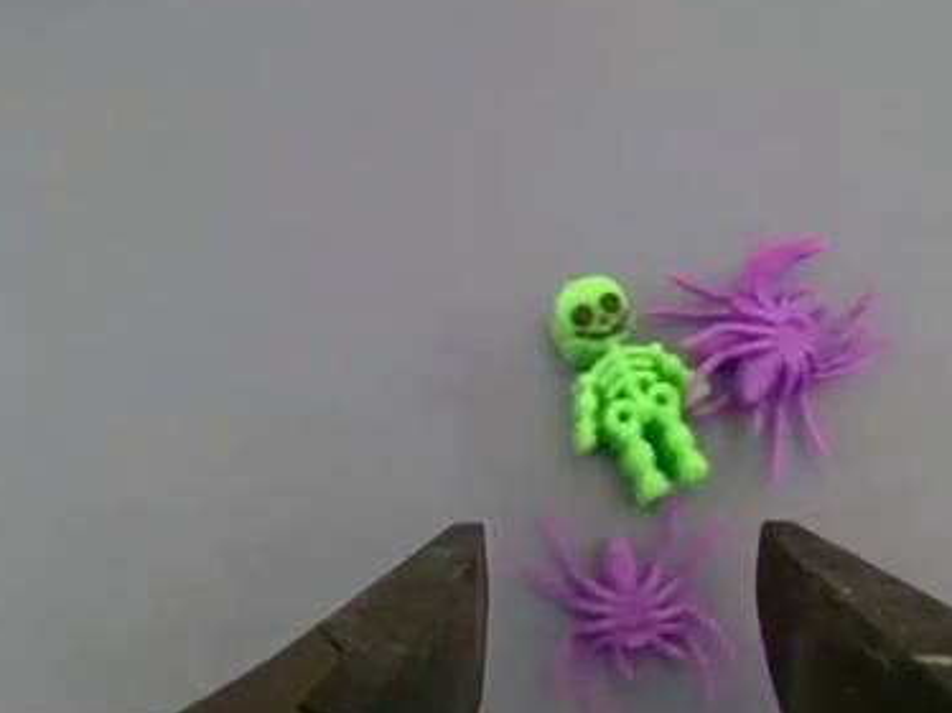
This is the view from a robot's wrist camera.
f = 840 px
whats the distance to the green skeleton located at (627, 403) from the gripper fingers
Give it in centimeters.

~2.5 centimeters

